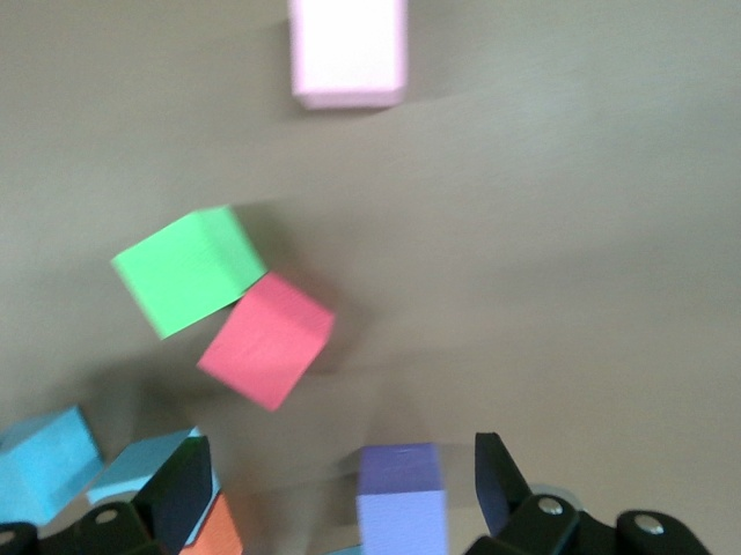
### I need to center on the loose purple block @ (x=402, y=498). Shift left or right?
right

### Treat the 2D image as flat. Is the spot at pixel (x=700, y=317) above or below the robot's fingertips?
Above.

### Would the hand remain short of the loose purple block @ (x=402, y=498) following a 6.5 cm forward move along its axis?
Yes.

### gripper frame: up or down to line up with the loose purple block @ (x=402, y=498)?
Down.

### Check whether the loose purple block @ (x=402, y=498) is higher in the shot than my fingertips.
No.

